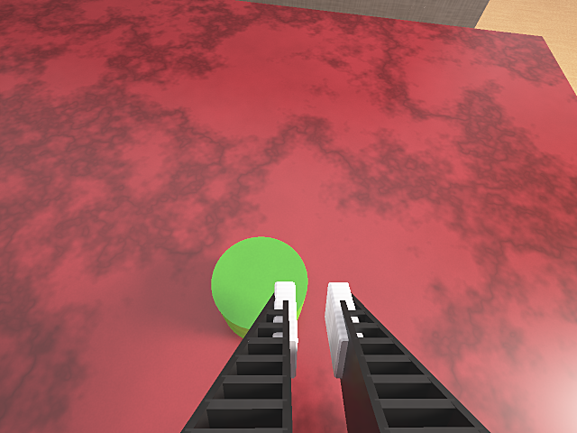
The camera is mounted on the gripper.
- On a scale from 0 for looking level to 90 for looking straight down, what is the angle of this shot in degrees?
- 58 degrees
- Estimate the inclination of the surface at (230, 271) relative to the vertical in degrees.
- 90 degrees
